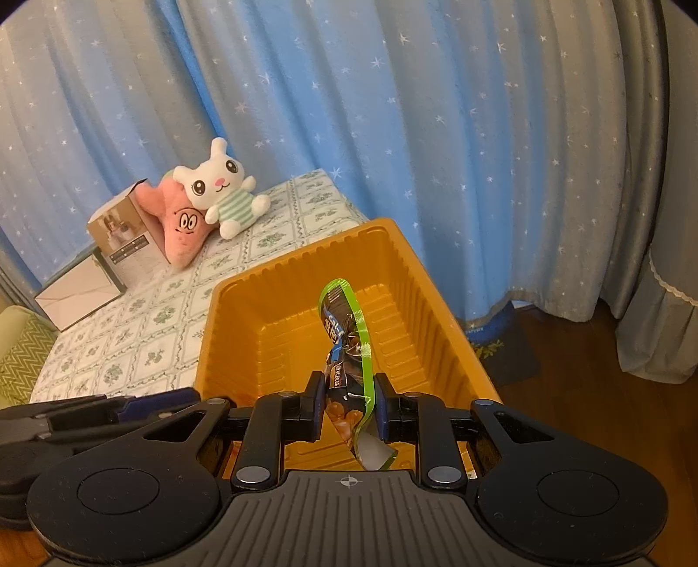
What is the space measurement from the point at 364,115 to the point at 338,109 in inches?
2.57

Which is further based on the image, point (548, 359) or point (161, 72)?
point (548, 359)

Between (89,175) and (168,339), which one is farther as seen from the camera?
(89,175)

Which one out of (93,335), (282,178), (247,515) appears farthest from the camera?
(282,178)

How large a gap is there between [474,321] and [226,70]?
1.07 m

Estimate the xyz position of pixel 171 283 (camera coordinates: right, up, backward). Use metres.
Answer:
(-0.333, 0.004, -0.555)

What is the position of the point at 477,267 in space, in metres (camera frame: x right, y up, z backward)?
(0.393, 0.053, -0.957)

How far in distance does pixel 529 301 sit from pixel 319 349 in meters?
1.08

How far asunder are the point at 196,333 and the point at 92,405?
0.927 ft

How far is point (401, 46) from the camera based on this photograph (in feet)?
1.95

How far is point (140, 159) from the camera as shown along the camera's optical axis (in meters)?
0.75

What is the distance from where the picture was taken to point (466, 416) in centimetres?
8.5

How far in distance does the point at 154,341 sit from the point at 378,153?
668 millimetres

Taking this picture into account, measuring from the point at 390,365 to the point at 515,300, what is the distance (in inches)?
41.61

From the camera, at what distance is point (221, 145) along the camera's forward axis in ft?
1.88

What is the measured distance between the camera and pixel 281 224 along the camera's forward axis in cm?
57.4

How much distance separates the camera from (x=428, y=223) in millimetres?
911

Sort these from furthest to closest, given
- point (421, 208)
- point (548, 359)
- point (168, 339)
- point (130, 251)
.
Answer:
point (548, 359) > point (421, 208) > point (130, 251) > point (168, 339)

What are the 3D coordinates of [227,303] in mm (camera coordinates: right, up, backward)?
(-136, -21, -349)

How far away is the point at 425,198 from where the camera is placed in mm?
858

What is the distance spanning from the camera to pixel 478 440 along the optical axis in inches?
2.97

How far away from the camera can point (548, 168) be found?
2.567 feet

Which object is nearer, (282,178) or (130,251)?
(130,251)
